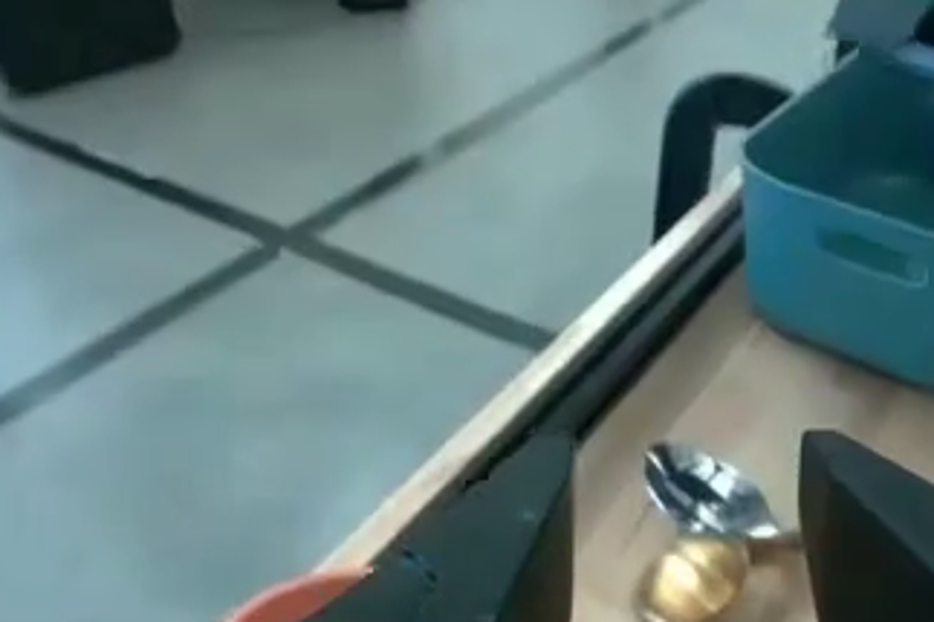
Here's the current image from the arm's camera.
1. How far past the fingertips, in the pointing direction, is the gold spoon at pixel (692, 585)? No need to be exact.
17 centimetres.
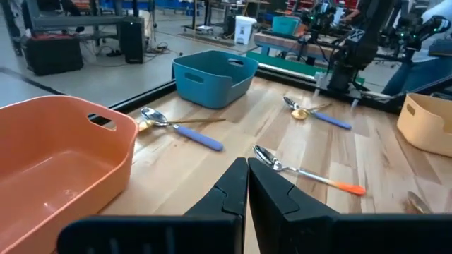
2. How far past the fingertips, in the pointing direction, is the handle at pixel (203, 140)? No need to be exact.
25 centimetres.
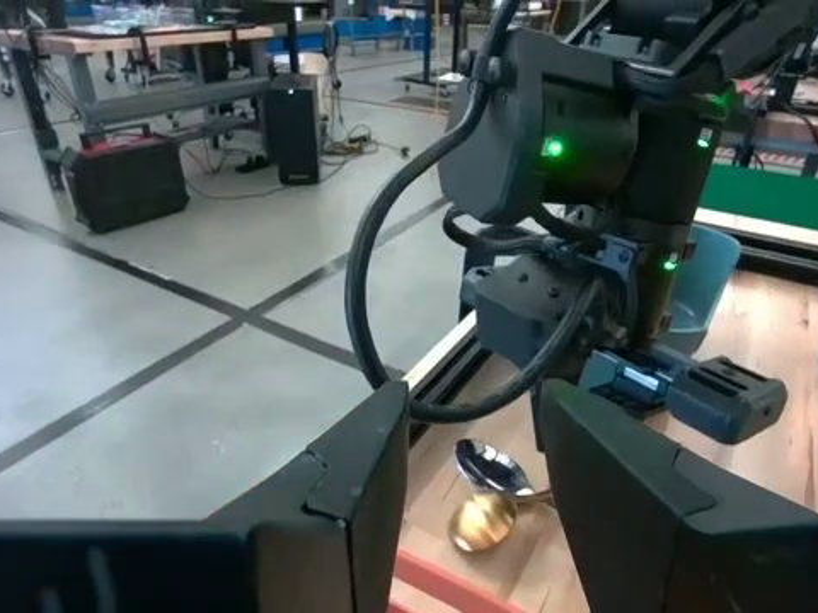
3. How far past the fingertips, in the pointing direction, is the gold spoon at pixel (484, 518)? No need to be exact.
16 centimetres.
